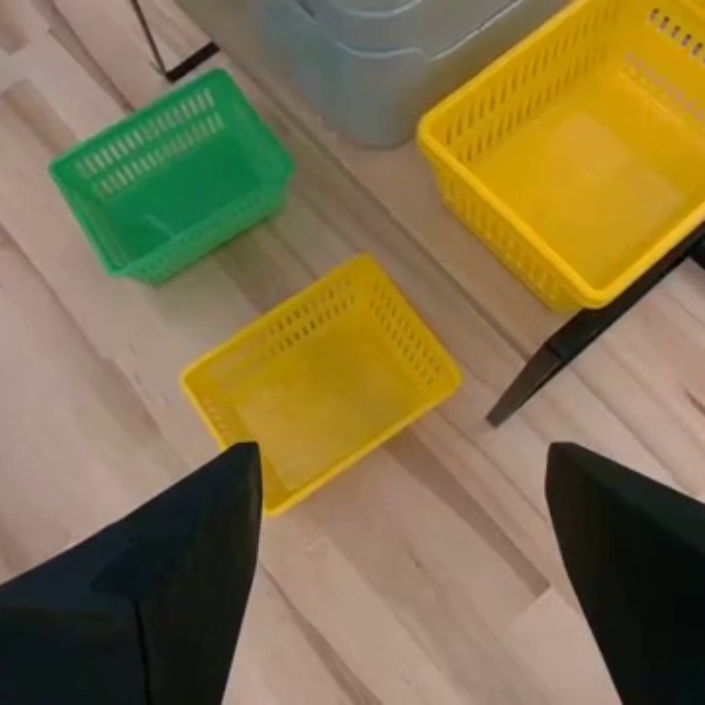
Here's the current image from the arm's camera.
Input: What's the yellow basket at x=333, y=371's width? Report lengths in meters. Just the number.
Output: 0.154
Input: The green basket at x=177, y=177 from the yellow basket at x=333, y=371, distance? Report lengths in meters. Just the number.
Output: 0.212
